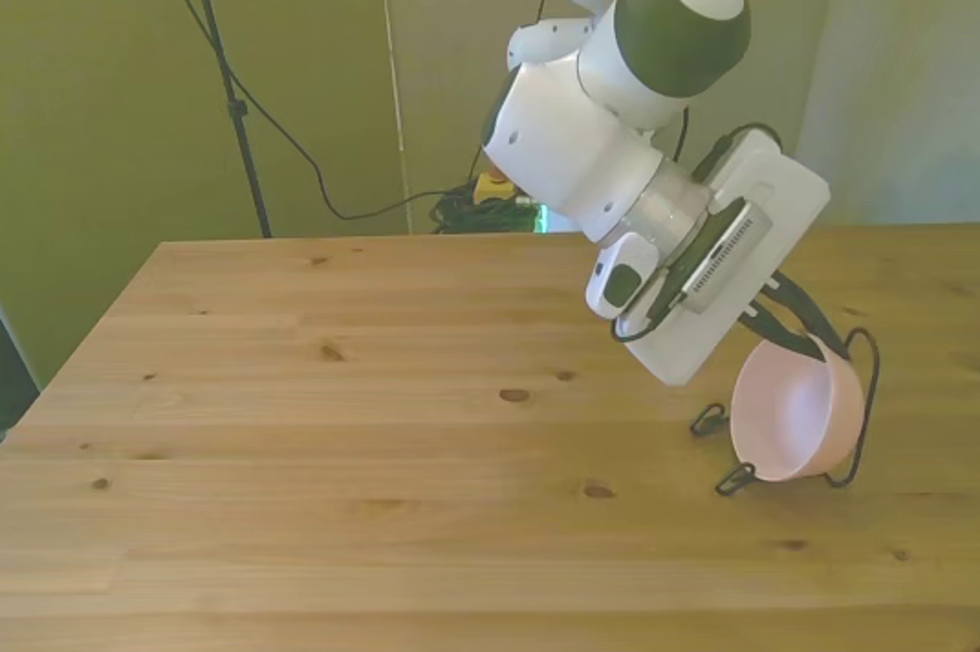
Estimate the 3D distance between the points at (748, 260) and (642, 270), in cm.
8.6
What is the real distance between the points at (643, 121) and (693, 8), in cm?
9.9
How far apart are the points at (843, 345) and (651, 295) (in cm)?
16.0
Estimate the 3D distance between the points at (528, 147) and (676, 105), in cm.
11.8
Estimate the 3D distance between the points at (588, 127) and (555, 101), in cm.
3.1
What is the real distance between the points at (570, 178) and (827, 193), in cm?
19.8
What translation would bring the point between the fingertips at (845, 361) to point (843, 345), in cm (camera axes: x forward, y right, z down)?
-1.2, -0.8, -1.4
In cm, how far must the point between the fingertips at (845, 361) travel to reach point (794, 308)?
6.5
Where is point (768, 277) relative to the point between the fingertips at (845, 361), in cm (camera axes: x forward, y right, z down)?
-1.6, -6.8, -6.7
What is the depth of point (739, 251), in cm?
55.9
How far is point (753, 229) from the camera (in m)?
0.557
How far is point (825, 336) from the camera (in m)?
0.570
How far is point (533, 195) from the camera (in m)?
0.561
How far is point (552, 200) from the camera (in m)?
0.552
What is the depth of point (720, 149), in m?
0.564
